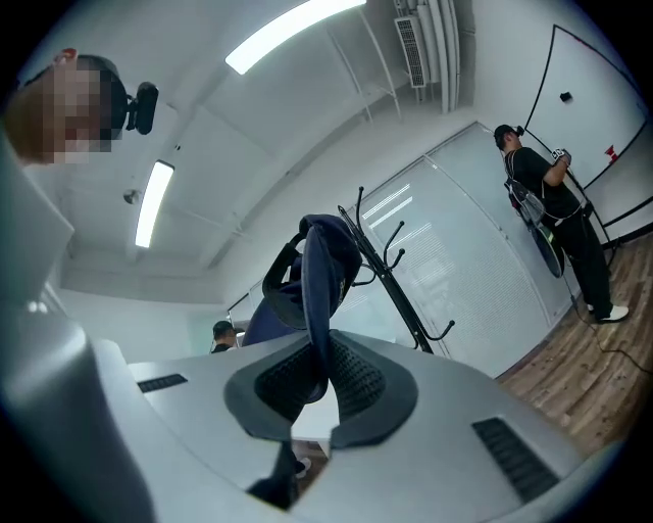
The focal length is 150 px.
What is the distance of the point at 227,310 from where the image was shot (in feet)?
8.027

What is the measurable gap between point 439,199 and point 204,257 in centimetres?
358.3

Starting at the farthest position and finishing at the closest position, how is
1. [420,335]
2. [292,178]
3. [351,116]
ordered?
[292,178], [351,116], [420,335]

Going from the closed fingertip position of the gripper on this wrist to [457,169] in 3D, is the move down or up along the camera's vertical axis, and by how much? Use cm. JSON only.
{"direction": "up", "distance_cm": 96.8}

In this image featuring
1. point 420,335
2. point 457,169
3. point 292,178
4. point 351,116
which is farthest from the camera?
point 292,178

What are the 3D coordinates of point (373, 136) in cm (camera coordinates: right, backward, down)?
(58.1, -160.5, -155.7)

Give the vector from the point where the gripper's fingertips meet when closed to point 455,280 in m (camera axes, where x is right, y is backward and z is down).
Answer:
(1.110, -0.999, 0.128)

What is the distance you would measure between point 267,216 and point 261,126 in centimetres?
123.3

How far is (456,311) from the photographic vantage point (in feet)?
3.497

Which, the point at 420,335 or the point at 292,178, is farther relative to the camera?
the point at 292,178

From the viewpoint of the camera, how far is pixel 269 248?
2.099 metres

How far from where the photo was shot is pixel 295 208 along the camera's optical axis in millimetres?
1995

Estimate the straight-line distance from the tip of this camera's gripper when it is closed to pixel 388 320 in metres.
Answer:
1.432

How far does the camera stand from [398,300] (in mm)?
499

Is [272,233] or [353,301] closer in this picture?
[353,301]

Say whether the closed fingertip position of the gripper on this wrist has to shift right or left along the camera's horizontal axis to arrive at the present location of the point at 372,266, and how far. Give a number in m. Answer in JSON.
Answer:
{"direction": "right", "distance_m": 0.174}

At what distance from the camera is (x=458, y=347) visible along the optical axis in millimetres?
1002

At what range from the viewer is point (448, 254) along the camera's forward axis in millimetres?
1159

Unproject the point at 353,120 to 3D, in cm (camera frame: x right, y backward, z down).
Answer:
(34.6, -165.3, -188.7)

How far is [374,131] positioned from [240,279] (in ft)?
9.653

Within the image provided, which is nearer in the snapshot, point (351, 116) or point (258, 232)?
point (351, 116)

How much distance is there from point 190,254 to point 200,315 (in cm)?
106.7

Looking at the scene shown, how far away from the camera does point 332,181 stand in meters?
1.799

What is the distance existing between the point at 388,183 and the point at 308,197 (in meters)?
0.993

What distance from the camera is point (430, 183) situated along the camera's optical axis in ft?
4.205

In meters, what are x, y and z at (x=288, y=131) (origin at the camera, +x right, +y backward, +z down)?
(-0.478, -1.516, -1.546)

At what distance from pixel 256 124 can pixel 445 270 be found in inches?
96.19
